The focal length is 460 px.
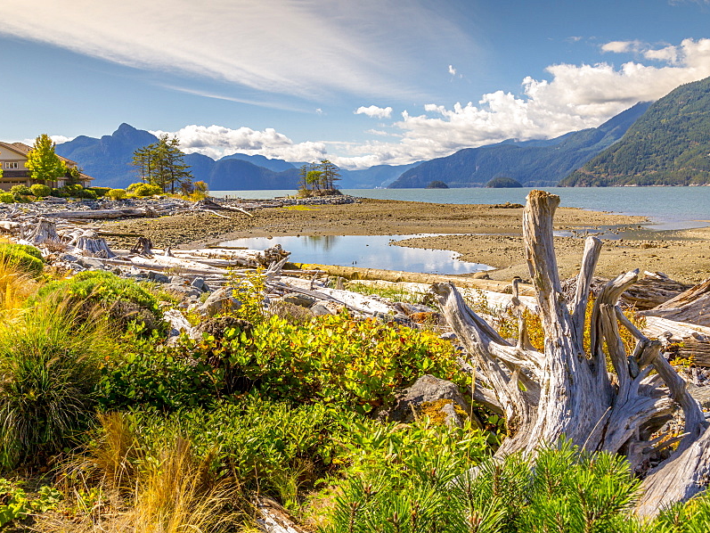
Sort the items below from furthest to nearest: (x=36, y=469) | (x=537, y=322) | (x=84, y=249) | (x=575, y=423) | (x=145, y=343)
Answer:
(x=84, y=249), (x=537, y=322), (x=145, y=343), (x=36, y=469), (x=575, y=423)

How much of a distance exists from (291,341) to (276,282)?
660cm

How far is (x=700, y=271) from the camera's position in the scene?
58.0ft

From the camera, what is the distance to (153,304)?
687cm

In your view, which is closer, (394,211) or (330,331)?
(330,331)

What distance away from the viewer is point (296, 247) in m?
28.4

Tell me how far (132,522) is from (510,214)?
172 feet

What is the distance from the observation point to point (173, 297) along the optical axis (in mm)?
8920

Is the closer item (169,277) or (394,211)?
(169,277)

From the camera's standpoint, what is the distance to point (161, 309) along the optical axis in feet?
23.7

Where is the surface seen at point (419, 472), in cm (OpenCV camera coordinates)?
(28, 91, 201)

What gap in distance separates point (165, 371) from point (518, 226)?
35418 millimetres

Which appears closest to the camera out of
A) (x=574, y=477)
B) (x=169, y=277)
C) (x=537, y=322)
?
(x=574, y=477)

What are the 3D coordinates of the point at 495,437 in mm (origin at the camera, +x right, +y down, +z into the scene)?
(1120, 1362, 3639)

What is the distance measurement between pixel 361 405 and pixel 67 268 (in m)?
10.7

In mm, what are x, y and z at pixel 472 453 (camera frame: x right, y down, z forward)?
(723, 1151, 2809)

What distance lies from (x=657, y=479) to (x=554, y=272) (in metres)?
1.52

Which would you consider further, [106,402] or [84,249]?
[84,249]

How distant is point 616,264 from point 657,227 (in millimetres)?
21869

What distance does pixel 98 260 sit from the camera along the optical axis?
47.2 ft

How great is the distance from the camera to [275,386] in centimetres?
510

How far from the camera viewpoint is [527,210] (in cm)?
361

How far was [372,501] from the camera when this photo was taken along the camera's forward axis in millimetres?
1773
